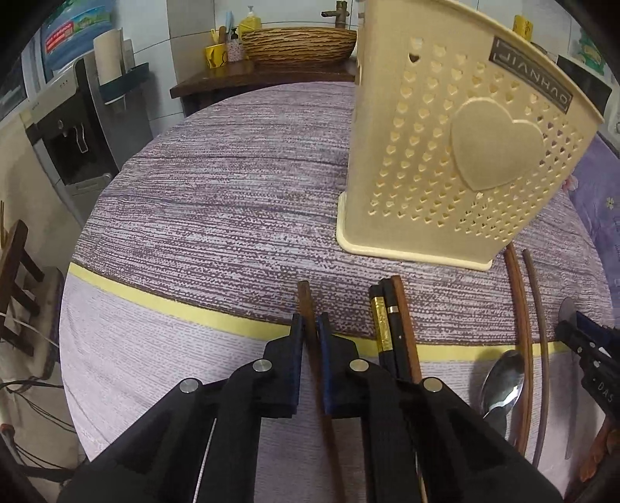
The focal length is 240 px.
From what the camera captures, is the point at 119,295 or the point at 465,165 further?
the point at 119,295

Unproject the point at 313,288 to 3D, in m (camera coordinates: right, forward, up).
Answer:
(0.002, 0.144, -0.017)

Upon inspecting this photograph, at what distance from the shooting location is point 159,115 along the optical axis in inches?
24.41

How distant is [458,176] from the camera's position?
94mm

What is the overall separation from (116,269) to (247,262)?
115 millimetres

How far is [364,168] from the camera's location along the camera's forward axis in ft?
0.348

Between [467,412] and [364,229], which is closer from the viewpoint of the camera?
[467,412]

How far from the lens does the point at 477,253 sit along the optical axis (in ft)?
0.465

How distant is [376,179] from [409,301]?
0.257 feet

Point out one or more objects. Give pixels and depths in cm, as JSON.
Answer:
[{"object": "perforated cream plastic utensil holder", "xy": [457, 154], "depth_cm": 8.4}, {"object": "slim brown wooden chopstick", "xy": [306, 306], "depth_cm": 13.1}]

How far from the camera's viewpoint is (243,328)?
12.7 cm

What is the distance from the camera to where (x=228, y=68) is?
59.7cm

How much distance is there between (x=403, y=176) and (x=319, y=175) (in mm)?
114

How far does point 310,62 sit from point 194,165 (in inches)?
22.85

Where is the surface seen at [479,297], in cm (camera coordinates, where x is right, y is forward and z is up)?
(12.4, 14.1, -2.8)

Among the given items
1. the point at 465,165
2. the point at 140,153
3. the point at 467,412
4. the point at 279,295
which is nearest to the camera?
the point at 467,412

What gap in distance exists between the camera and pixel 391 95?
71mm

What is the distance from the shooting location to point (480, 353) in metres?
0.118
